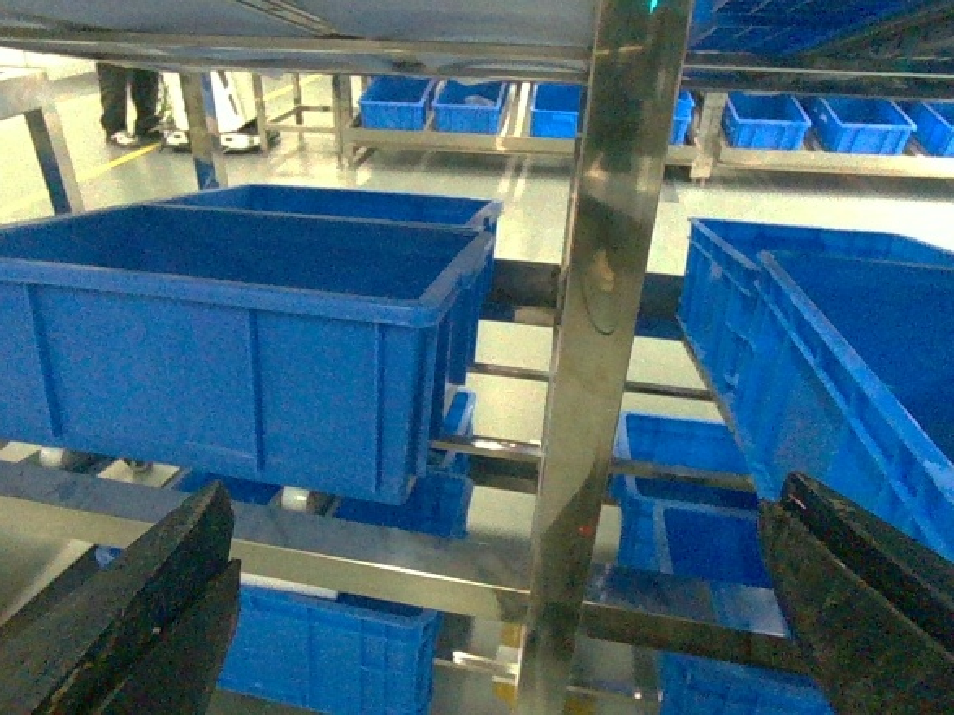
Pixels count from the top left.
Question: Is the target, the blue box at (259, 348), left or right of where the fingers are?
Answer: left

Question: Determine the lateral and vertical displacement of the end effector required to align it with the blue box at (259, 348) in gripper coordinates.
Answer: left 14.9 cm, down 18.4 cm

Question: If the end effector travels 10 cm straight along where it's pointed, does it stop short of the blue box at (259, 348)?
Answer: yes

